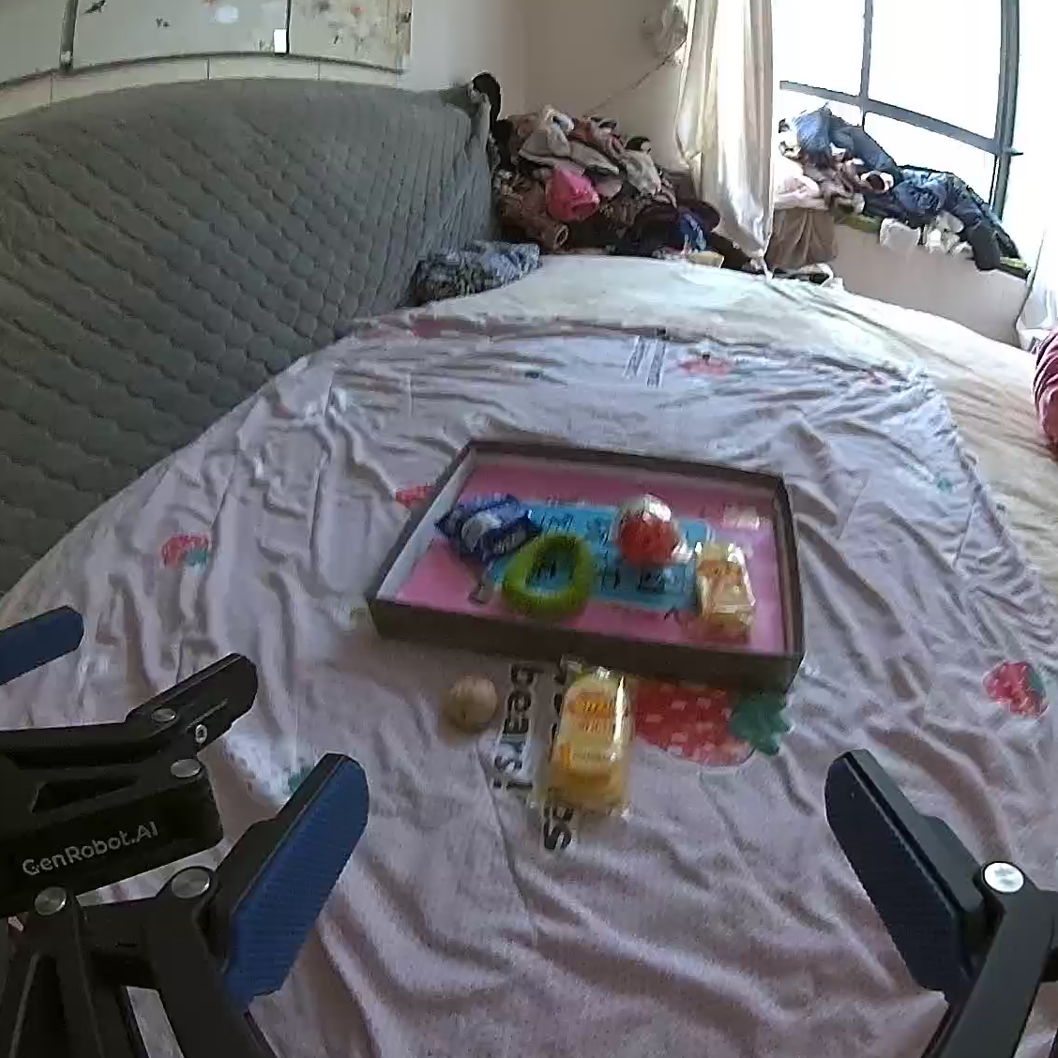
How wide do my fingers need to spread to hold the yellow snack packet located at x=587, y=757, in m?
0.040
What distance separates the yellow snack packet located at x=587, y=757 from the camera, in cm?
29.7
